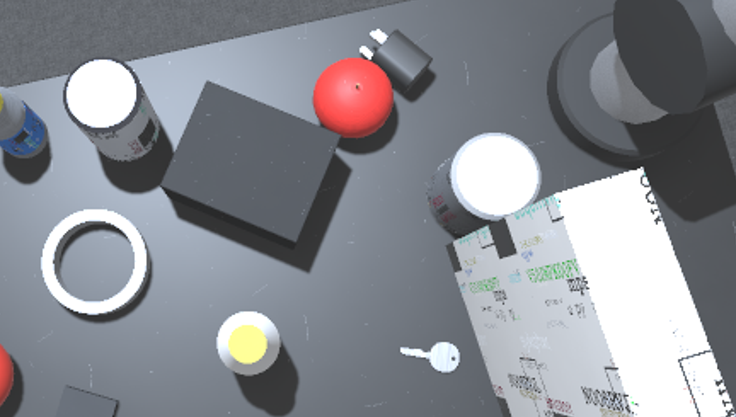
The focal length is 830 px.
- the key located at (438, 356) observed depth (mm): 786
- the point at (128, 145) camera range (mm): 721
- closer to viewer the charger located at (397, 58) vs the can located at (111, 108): can
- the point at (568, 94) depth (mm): 804
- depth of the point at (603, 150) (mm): 810
